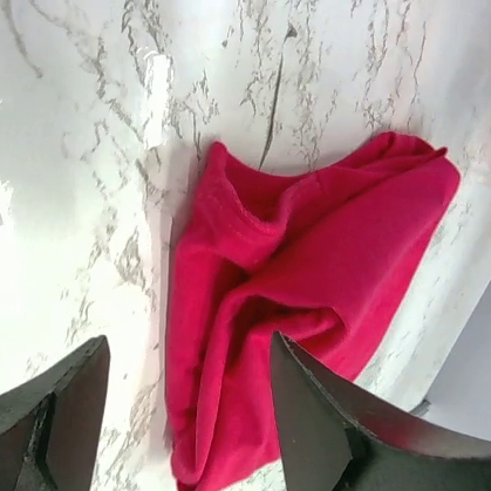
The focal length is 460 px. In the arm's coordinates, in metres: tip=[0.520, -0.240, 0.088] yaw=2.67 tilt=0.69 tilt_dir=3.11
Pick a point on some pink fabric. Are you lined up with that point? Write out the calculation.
Pink fabric: at (308, 257)
Spot straight below the gripper: (87, 251)
Error right in the picture ≈ 0.092 m
Error up in the picture ≈ -0.015 m
Picture right, in the arm's axes = (cos(yaw), sin(yaw)) = (cos(2.67), sin(2.67)) = (-0.891, 0.454)
Picture up, in the arm's axes = (-sin(yaw), cos(yaw)) = (-0.454, -0.891)
Move = error right × picture right + error up × picture up = 0.092 × (-0.891, 0.454) + (-0.015) × (-0.454, -0.891) = (-0.075, 0.055) m
New position = tip + move = (0.520, -0.240) + (-0.075, 0.055) = (0.445, -0.185) m
Length of the move = √((-0.075)² + 0.055²) = 0.093 m
Lined up (within 0.02 m)? 0.093 ≥ 0.02, so no
